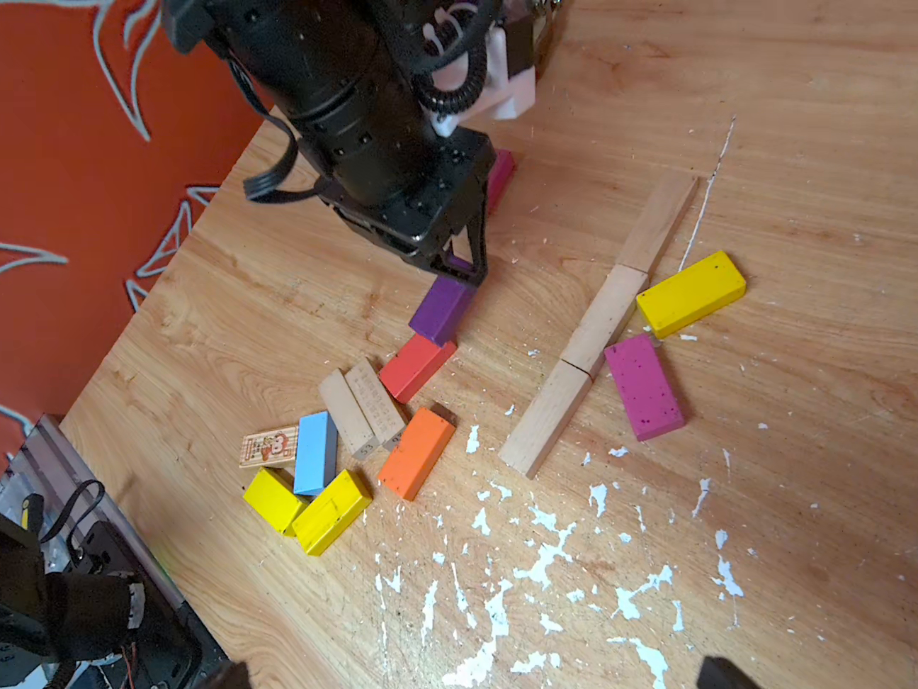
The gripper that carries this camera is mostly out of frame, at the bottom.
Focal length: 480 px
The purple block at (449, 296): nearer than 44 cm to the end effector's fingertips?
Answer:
Yes.
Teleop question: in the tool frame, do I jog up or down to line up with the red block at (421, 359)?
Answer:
Down.
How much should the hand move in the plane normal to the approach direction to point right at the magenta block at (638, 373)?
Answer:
10.1 cm right / 2.5 cm down.
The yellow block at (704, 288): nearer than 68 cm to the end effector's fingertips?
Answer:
Yes.
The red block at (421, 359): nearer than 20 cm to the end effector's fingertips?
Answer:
No.
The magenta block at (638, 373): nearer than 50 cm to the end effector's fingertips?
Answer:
Yes.
